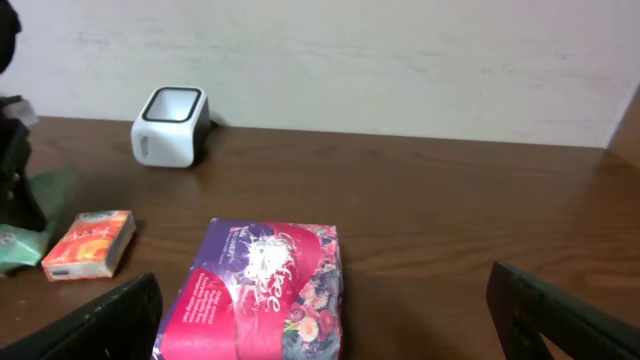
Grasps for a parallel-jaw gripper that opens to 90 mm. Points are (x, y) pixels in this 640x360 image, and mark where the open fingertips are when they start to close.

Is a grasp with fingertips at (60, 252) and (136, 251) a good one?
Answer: Yes

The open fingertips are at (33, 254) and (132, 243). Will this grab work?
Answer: No

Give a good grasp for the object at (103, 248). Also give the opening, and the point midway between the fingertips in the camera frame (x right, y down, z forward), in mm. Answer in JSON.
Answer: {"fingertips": [[30, 277], [138, 261]], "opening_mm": 87, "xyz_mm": [-212, 83, 295]}

